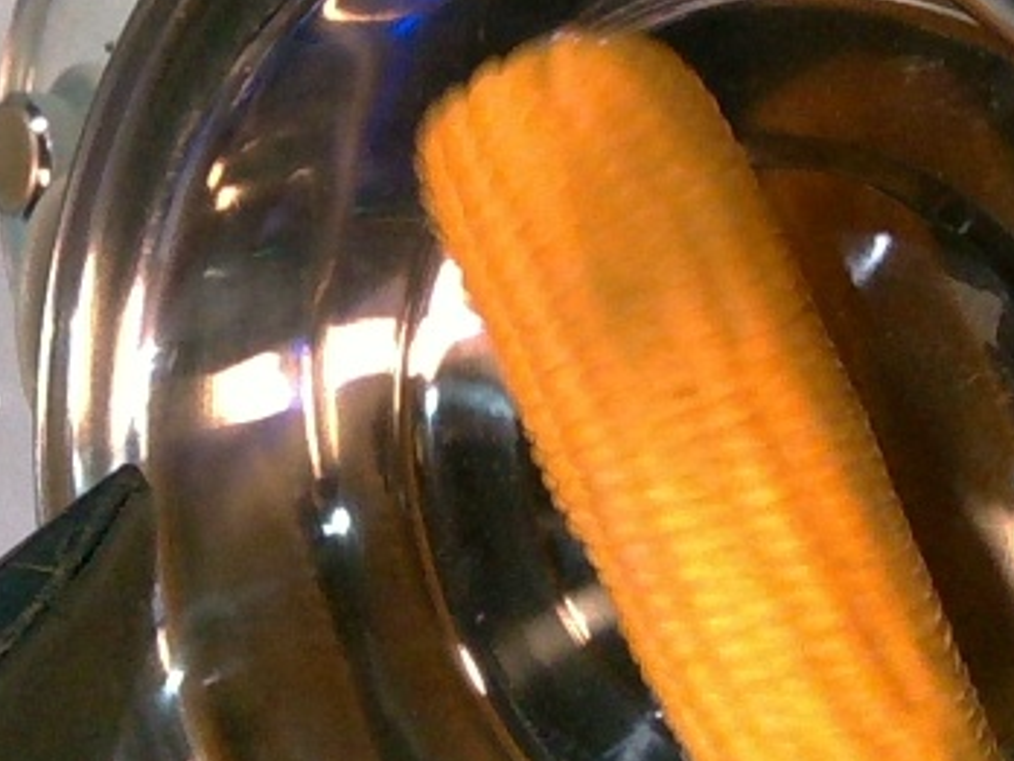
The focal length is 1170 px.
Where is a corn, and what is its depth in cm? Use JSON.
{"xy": [627, 500], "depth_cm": 18.5}
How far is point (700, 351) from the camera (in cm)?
17.9
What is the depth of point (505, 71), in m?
0.189
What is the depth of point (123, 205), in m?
0.210
